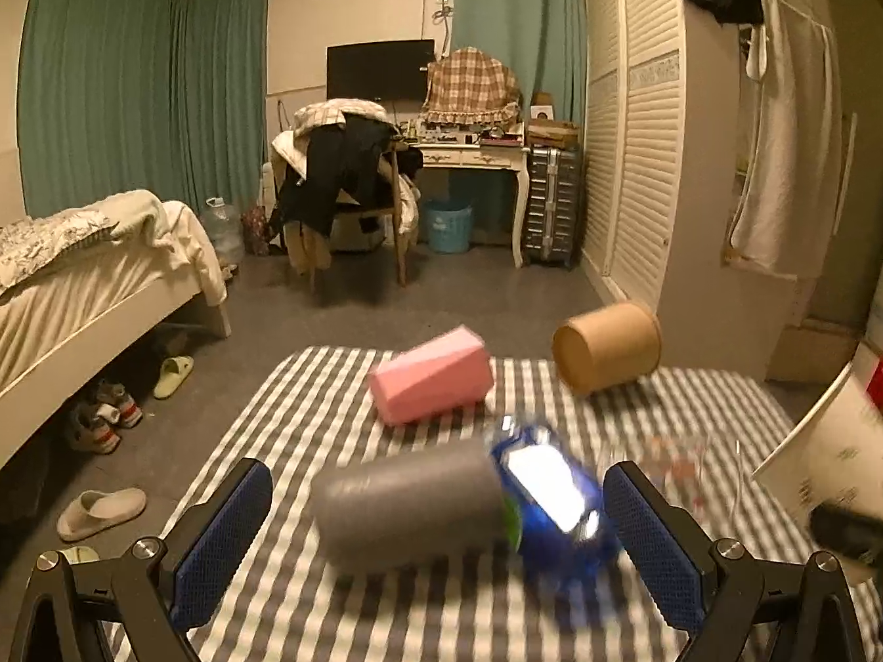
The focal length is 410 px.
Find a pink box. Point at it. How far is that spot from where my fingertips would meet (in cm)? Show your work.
Where the fingertips would meet: pixel (436, 453), depth ≈ 13.1 cm
Pink box: pixel (442, 374), depth ≈ 33.1 cm
Ahead = object depth − fingertip depth = 33.1 − 13.1 = 20.0 cm
Right of the fingertips ≈ 0.4 cm
Down from the fingertips ≈ -1.4 cm
Total distance = √(ahead² + right² + down²) = √(20.0² + 0.4² + (-1.4)²) = 20.1 cm
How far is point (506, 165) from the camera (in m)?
2.026
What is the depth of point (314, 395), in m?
0.374
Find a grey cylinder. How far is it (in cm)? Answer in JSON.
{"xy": [412, 507], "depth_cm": 19.9}
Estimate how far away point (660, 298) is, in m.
1.163
